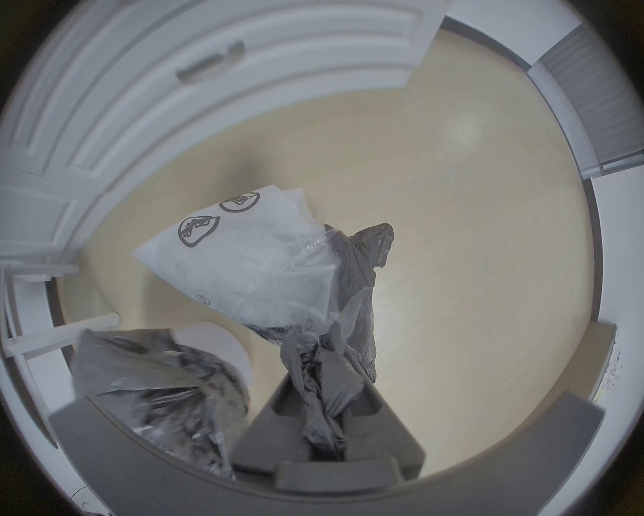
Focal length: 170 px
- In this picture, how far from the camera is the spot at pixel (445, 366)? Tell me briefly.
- The camera is separated from the spot at pixel (445, 366) by 321mm.
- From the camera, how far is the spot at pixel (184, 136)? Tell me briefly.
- The distance between the lens and the spot at pixel (184, 136) is 254mm.
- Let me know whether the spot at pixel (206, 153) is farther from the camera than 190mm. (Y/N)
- Y
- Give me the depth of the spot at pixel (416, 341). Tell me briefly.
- The range from the camera to the spot at pixel (416, 341) is 317mm.
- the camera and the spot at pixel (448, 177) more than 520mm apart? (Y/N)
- N
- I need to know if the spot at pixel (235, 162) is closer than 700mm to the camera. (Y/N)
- Y
